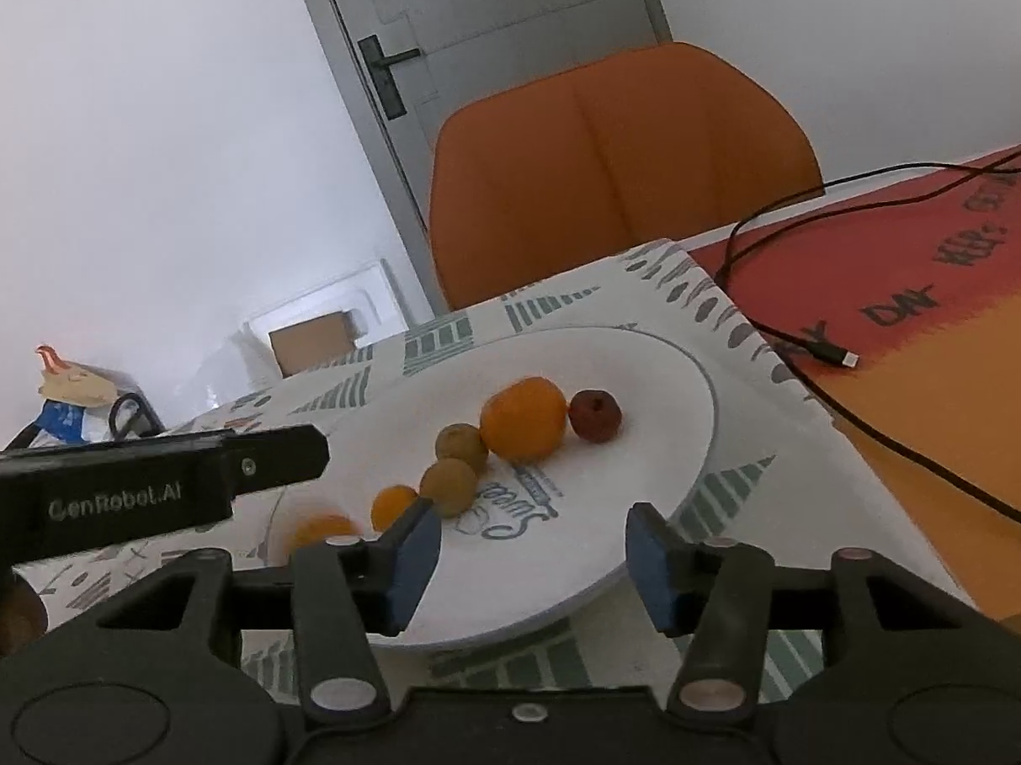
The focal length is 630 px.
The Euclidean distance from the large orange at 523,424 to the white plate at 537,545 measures 5.8 cm.
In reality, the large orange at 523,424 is 4.3 cm wide.
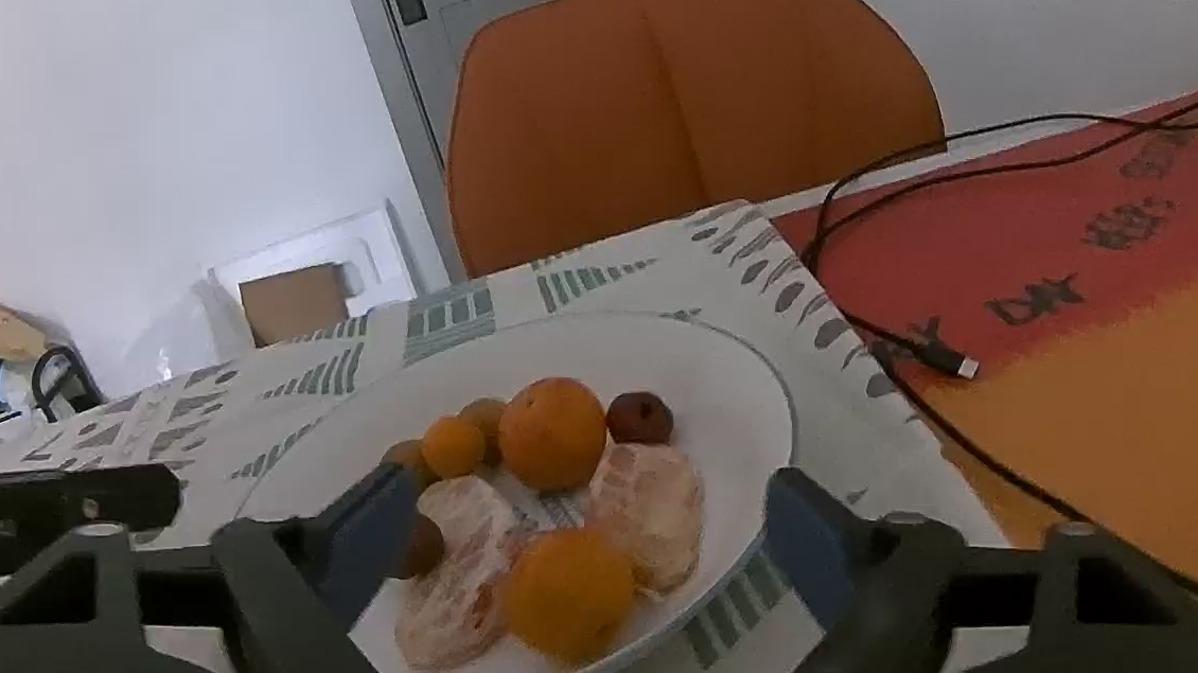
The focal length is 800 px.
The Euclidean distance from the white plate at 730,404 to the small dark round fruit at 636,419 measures 3.6 cm.
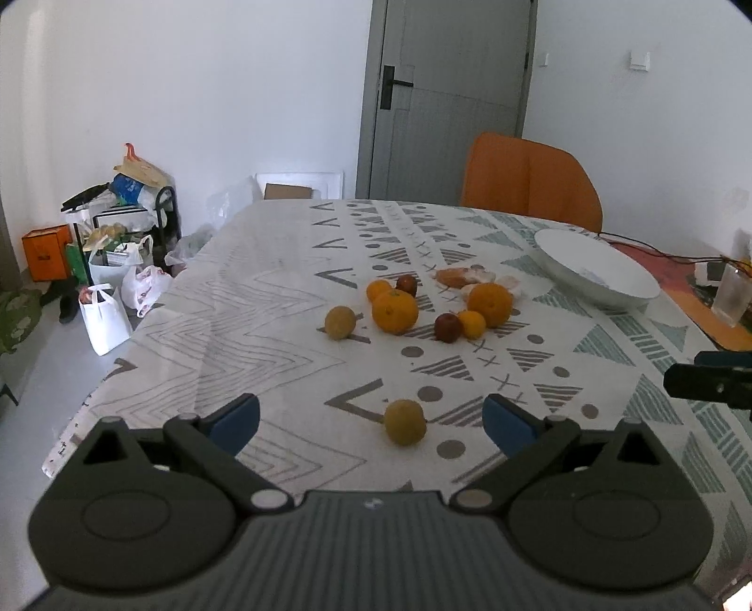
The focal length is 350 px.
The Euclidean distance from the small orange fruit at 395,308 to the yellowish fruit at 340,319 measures 4.6 cm.
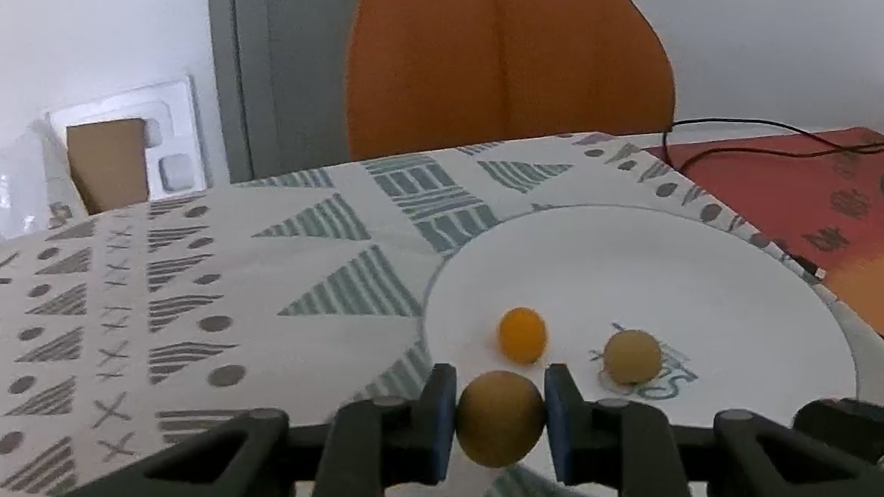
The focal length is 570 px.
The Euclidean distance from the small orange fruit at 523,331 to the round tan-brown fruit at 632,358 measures 5.3 cm.
